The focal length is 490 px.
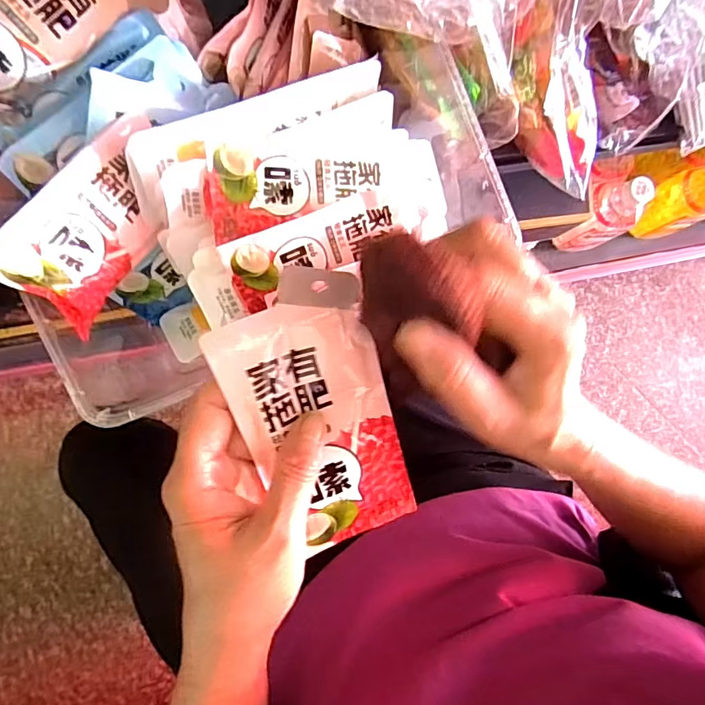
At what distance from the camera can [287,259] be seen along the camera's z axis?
33.8 cm

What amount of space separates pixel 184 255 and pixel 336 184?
4.63 inches

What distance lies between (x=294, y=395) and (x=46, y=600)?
3.098ft

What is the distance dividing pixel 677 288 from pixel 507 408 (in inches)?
42.09

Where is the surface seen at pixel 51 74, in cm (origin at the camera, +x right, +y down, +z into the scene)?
(-19.0, -17.5, 33.8)

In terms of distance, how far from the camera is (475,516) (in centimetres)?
35.0

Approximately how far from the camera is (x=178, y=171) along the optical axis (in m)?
0.33

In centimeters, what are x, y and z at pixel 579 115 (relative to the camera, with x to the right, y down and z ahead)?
(19.7, -20.4, 42.2)

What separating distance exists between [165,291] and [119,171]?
0.319 feet

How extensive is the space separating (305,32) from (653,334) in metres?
0.98

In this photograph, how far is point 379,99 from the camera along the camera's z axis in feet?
1.28

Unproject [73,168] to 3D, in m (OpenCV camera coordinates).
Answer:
(-0.164, -0.109, 0.311)

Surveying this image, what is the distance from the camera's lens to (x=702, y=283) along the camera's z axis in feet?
3.41

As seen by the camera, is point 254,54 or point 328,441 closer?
point 328,441

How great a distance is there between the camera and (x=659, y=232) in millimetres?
865

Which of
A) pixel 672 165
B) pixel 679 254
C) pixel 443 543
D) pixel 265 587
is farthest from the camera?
pixel 679 254

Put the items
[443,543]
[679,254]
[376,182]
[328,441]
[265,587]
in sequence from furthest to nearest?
[679,254]
[376,182]
[443,543]
[328,441]
[265,587]

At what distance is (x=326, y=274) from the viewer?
219 mm

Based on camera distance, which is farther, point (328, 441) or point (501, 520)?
point (501, 520)

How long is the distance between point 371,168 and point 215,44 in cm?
14.4

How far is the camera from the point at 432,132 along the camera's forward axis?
0.40 meters

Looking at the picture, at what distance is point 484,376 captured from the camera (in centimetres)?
20.4

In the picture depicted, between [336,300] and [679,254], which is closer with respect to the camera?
[336,300]
